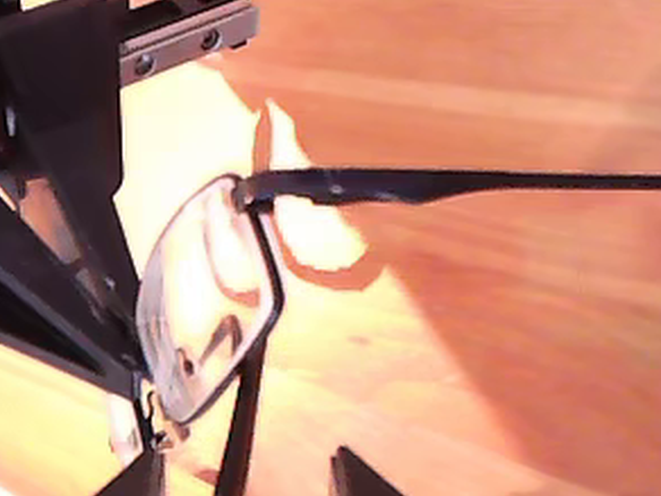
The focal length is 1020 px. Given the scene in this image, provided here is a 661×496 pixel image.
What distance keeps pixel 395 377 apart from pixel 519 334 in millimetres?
40

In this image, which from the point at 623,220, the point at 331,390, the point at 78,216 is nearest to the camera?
the point at 78,216

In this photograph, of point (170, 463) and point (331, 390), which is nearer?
point (331, 390)

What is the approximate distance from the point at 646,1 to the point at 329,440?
0.148 m

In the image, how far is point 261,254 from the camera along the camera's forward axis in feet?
0.502

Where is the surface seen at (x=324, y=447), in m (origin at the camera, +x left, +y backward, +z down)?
(0.002, -0.309, 0.060)

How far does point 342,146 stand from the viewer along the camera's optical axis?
12.33 inches

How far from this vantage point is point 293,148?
1.066 ft

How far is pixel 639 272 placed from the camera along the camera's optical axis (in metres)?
0.256

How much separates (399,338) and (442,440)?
0.031 m

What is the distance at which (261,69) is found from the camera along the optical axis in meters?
0.336

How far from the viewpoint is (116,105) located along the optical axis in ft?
0.726

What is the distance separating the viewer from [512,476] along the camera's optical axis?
0.271m

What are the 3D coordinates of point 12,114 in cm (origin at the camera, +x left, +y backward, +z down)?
(6.7, -21.3, -2.8)

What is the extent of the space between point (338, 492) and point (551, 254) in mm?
163

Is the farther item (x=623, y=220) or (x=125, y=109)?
(x=125, y=109)

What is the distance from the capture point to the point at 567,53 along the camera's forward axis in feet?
0.892

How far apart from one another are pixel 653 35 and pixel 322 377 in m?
0.131

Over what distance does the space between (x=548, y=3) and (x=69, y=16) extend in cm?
12.8

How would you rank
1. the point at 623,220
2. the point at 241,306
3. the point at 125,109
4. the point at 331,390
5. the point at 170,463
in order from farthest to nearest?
1. the point at 125,109
2. the point at 170,463
3. the point at 331,390
4. the point at 623,220
5. the point at 241,306

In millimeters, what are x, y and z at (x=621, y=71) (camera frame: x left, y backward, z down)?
(-71, -263, -43)

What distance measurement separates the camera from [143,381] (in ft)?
0.621
